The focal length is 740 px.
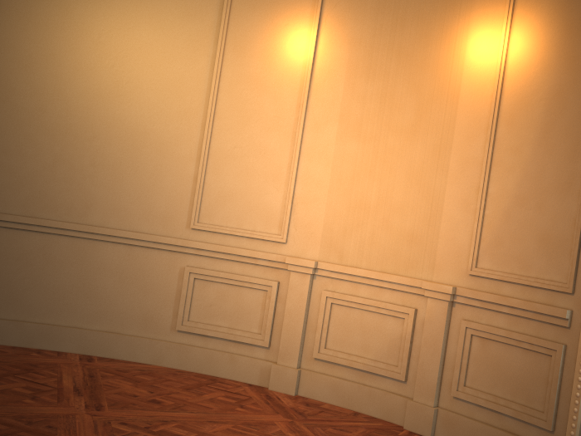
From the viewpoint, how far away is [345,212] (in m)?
4.80

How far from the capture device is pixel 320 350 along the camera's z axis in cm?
481

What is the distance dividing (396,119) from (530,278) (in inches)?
54.6

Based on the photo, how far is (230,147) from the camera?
517 cm

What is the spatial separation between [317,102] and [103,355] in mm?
2283

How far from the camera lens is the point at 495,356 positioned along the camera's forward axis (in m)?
4.02

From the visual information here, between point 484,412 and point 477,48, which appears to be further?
point 477,48

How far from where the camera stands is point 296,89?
503 centimetres

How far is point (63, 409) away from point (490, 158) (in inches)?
105

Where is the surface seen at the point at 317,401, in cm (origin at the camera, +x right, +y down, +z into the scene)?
(18, 118, 475)

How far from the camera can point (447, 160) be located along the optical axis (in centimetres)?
439

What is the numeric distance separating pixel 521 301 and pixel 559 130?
3.10 ft

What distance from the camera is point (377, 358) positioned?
15.1ft

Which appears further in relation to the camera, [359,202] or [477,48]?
[359,202]

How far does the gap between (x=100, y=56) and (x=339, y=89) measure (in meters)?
1.71

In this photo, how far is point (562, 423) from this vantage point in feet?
11.9

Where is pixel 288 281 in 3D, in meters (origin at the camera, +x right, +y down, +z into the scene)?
(-0.01, 0.42, 4.97)

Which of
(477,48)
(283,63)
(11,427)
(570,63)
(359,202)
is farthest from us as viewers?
(283,63)

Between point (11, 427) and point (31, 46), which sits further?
point (31, 46)

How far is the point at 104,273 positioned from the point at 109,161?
2.57 feet

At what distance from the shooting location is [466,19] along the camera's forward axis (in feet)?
14.4

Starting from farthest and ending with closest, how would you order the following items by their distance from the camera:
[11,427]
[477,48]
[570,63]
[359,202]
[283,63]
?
[283,63]
[359,202]
[477,48]
[570,63]
[11,427]

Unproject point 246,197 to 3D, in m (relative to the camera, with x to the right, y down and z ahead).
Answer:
(-0.30, -0.14, 5.12)
